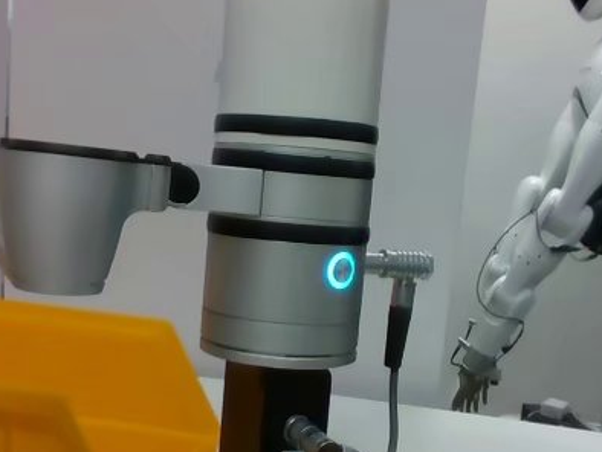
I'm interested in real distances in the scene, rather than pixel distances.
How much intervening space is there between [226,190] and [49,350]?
0.900 ft

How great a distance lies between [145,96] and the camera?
2.636 ft

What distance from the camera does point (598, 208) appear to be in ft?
6.214

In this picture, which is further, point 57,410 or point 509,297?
point 509,297

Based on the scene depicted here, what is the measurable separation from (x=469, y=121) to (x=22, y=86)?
38.3 centimetres

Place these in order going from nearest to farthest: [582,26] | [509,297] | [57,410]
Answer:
1. [57,410]
2. [509,297]
3. [582,26]

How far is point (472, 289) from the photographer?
2530 millimetres

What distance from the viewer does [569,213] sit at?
182.7cm

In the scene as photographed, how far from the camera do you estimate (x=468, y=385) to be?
1.978 meters

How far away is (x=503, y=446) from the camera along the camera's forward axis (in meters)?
0.696

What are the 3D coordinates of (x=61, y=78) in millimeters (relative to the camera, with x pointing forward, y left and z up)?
(810, 205, 126)

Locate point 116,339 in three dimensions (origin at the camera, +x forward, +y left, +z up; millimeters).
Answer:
(502, 100, -62)

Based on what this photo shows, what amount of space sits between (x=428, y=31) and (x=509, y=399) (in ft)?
6.354

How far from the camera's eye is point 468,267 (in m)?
2.535

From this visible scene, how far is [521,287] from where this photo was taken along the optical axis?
1.873 m

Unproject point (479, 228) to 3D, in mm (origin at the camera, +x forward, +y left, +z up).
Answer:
(2516, -478, -7)

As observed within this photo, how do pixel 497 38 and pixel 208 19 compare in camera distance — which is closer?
pixel 208 19

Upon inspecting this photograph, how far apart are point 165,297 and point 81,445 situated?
45.0 centimetres

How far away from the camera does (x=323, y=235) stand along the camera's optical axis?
0.273 m

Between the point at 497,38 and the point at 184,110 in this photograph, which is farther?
the point at 497,38

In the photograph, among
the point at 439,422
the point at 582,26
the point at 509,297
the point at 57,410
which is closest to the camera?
the point at 57,410

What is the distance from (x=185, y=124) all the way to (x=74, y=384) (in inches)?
13.53

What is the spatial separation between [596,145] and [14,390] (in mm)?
1628
